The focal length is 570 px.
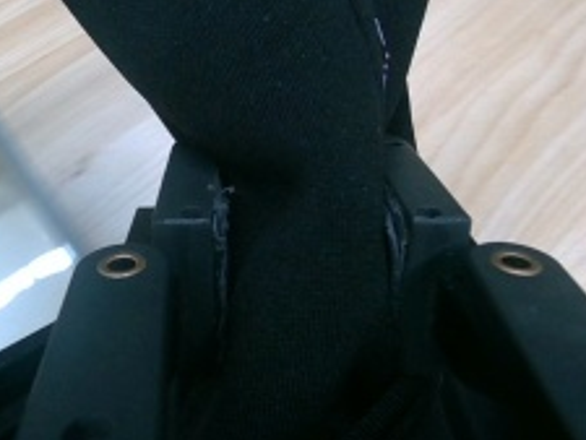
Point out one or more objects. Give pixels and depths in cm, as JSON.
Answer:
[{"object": "glove", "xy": [295, 68], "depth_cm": 8.8}]

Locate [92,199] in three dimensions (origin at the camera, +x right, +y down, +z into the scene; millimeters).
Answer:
(-101, -10, 275)

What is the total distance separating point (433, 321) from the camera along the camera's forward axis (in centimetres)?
8.9

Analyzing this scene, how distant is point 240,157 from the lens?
0.306 ft

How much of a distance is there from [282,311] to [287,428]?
2.0cm

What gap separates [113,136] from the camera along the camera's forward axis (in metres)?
0.289

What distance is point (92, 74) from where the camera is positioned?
302mm

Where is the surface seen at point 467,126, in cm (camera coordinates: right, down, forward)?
(9.4, -5.2, 31.3)

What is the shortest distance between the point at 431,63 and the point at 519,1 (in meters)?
0.081

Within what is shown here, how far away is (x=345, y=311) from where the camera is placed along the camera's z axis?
95 mm

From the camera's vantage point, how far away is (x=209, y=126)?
0.092 meters

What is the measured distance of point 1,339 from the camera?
0.806ft

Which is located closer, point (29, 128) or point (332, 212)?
point (332, 212)

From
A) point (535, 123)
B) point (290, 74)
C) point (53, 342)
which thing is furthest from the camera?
point (535, 123)

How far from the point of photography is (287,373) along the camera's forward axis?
3.76 inches

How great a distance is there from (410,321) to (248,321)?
0.026 metres

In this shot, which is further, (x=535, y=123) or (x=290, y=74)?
(x=535, y=123)

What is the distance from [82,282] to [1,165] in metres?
0.210
